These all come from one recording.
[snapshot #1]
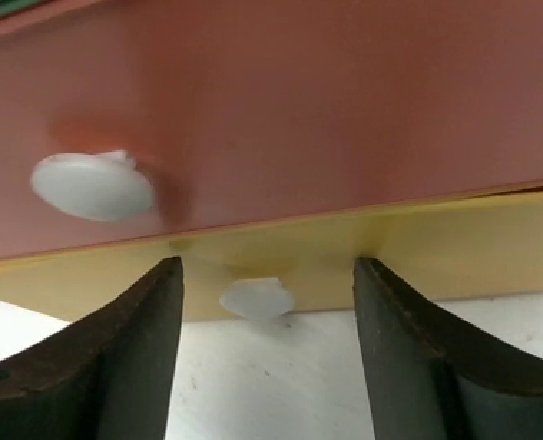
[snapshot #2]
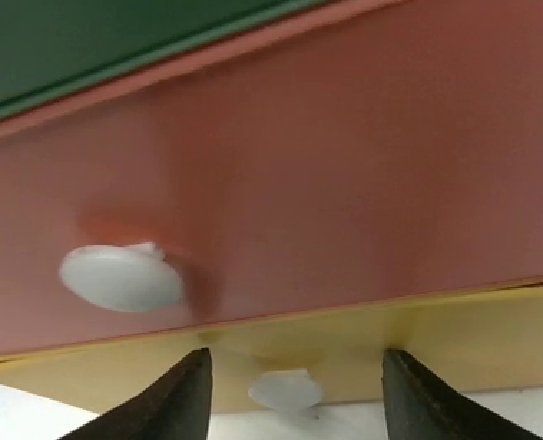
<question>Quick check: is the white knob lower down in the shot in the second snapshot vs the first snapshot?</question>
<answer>Yes</answer>
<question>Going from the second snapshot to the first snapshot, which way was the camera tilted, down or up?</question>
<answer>Down</answer>
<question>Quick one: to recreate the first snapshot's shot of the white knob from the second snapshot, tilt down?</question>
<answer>Yes</answer>
